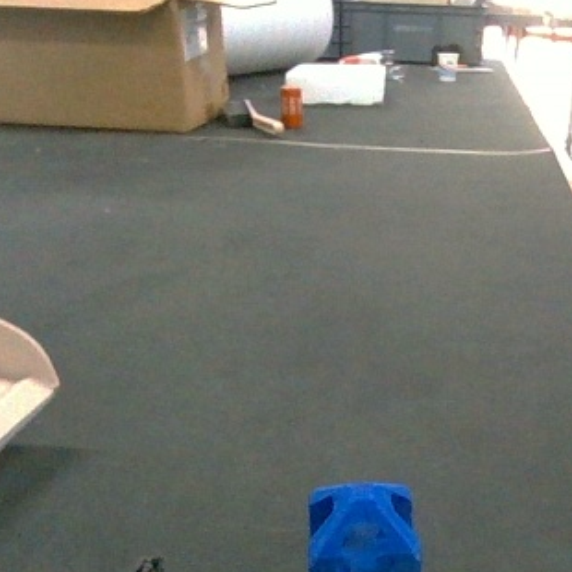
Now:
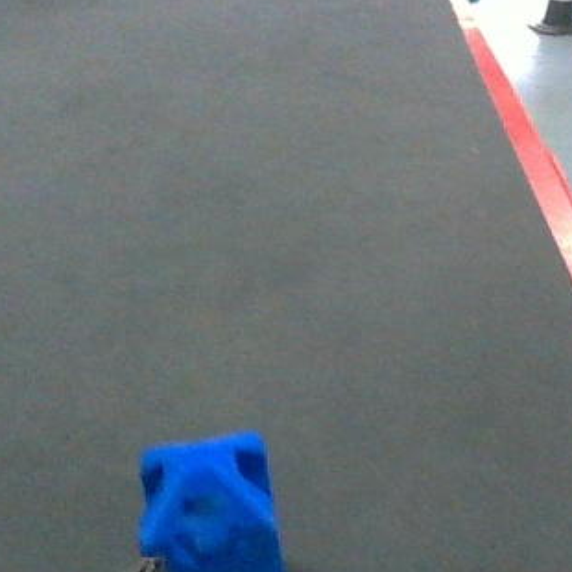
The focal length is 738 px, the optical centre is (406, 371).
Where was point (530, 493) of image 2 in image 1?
out of view
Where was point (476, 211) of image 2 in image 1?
out of view
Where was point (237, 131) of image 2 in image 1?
[375, 271]
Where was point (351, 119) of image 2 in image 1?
[475, 267]
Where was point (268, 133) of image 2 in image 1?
[402, 274]
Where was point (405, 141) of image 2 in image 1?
[523, 288]
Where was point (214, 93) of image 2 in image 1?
[357, 240]
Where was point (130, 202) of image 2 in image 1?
[282, 320]
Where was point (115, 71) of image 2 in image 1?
[274, 218]
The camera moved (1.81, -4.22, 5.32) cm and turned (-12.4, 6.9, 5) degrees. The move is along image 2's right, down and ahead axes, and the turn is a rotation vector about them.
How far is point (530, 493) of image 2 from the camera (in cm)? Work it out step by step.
Match in image 1: out of view, so can't triangulate
Estimated depth ≈ 37.0 cm
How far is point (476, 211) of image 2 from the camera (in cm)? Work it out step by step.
Match in image 1: out of view, so can't triangulate
Estimated depth ≈ 61.7 cm
